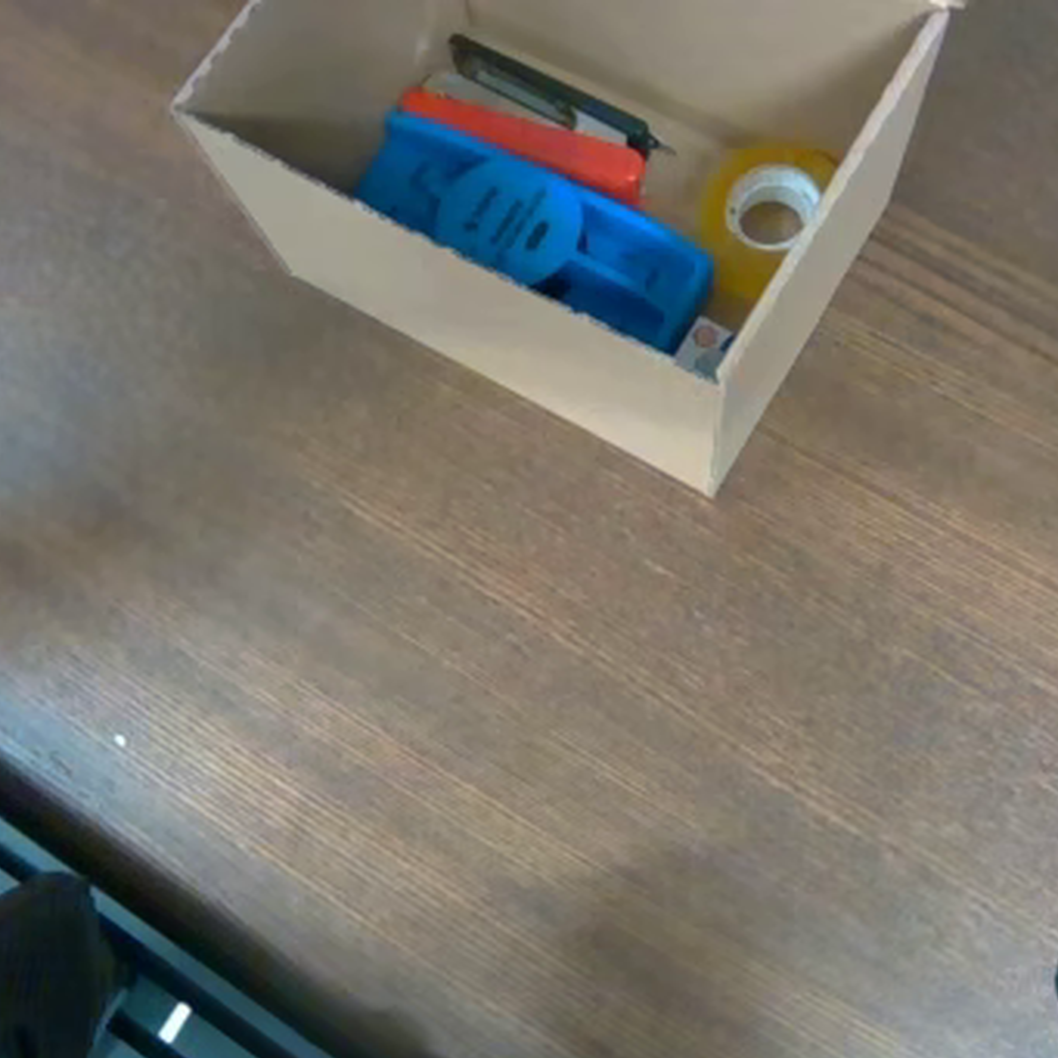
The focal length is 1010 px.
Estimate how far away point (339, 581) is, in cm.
36.9
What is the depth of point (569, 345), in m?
0.297
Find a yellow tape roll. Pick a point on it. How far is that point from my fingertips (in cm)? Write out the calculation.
Where the fingertips would meet: pixel (584, 924), depth ≈ 9.5 cm
Yellow tape roll: pixel (764, 187), depth ≈ 37.5 cm
Ahead = object depth - fingertip depth = 37.5 - 9.5 = 28.0 cm
Right of the fingertips ≈ 6.7 cm
Down from the fingertips ≈ -17.2 cm
Total distance = sqrt(ahead^2 + right^2 + down^2) = sqrt(28.0^2 + 6.7^2 + (-17.2)^2) = 33.5 cm
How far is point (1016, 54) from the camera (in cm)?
39.5
